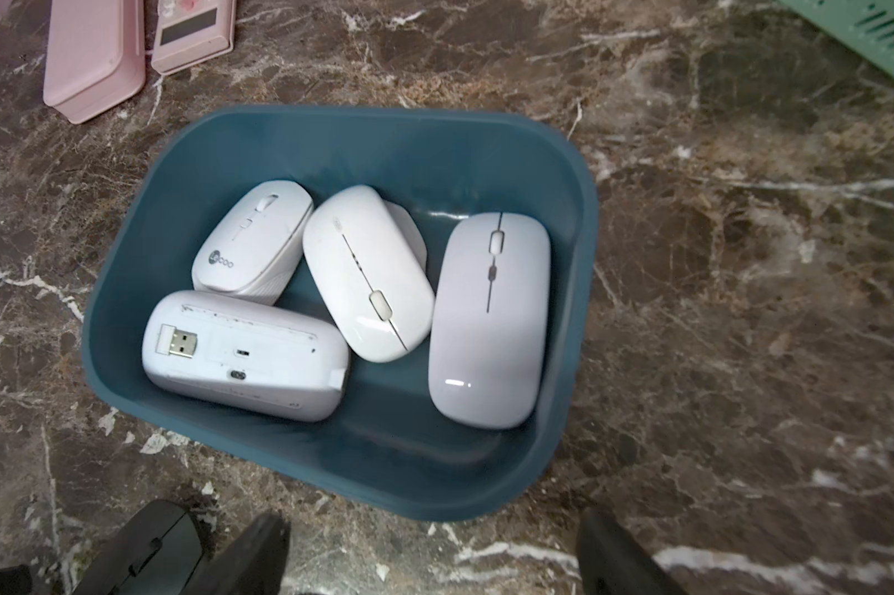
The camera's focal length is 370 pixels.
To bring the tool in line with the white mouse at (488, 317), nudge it right.
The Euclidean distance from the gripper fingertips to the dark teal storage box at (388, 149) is 0.180 m.
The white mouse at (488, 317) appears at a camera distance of 0.186 m.
